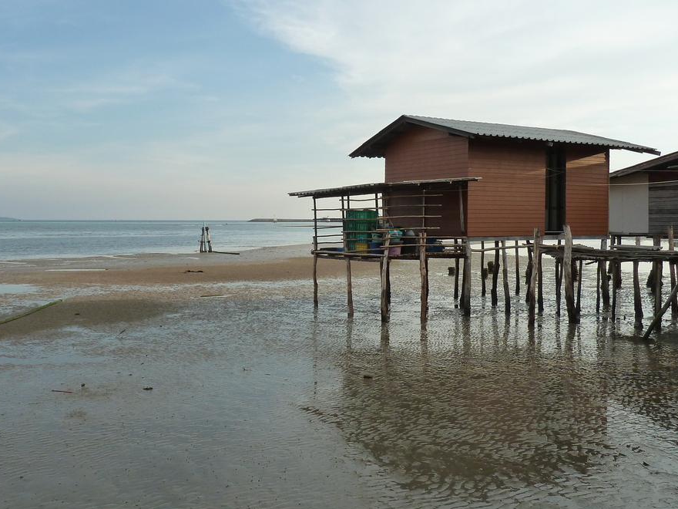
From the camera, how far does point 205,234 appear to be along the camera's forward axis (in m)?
50.1

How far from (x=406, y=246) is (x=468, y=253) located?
1.87 m

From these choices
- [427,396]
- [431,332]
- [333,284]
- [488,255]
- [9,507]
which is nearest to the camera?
[9,507]

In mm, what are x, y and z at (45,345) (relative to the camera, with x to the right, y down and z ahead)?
(-6814, 2096, 13332)

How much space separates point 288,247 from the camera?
201 feet

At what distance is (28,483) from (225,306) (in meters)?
13.3

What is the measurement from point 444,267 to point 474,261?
20.7 feet

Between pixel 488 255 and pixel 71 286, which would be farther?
pixel 488 255

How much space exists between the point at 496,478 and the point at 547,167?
50.3ft

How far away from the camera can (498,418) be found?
8613mm

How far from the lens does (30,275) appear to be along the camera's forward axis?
97.8ft

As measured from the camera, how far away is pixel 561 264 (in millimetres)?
27241

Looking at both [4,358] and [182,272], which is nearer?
[4,358]

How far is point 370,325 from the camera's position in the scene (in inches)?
647

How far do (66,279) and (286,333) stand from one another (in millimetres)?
17244

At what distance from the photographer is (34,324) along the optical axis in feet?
51.7

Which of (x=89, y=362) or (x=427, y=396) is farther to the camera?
(x=89, y=362)

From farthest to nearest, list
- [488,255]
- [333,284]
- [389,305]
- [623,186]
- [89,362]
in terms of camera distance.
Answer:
[488,255], [333,284], [623,186], [389,305], [89,362]

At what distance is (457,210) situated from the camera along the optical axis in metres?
18.1

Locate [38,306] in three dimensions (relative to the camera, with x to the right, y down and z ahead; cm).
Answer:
(-991, 171, 1890)

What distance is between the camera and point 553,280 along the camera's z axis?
29003mm

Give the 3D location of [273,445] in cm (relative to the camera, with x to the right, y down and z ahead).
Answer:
(-83, 241, 750)

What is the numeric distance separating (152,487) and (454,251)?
14844mm
